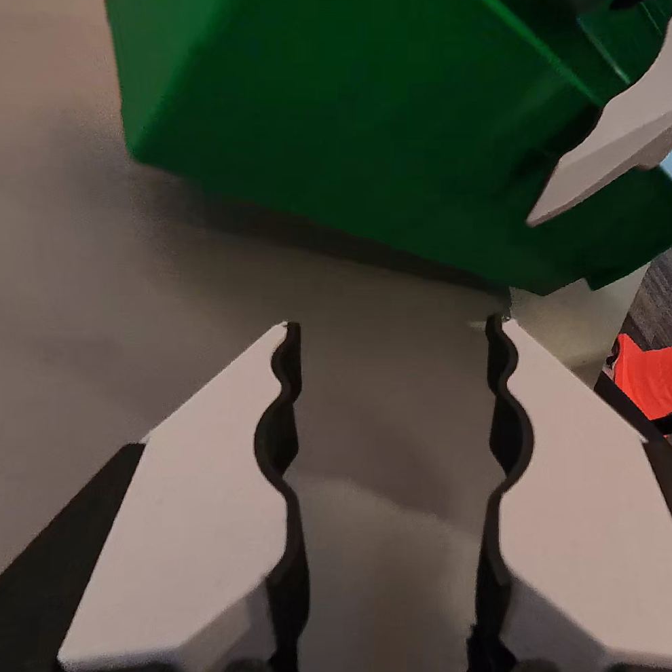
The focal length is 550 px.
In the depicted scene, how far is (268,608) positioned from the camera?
6.8cm

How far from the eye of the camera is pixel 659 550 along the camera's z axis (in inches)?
2.60

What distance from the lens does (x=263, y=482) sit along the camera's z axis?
0.275 feet

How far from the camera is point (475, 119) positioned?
0.617 ft

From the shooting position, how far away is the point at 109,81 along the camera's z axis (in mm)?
245

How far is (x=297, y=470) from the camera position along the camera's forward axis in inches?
8.73

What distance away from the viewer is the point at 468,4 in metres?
0.146
